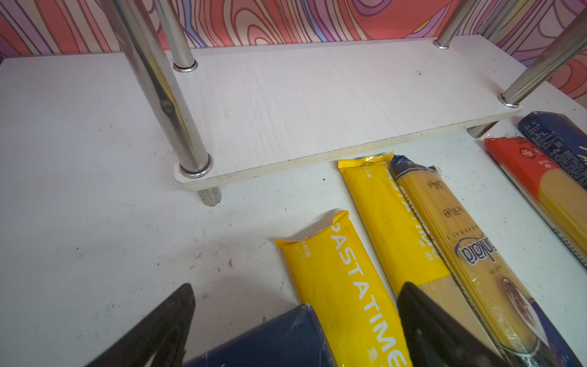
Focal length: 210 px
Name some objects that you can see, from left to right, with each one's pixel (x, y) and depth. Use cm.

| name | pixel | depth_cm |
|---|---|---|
| white shelf with metal legs | [257, 111] | 24.8 |
| dark blue package | [296, 337] | 13.1 |
| yellow pasta package | [332, 271] | 20.1 |
| yellow pasta package | [405, 252] | 21.6 |
| yellow pasta package | [524, 335] | 18.4 |

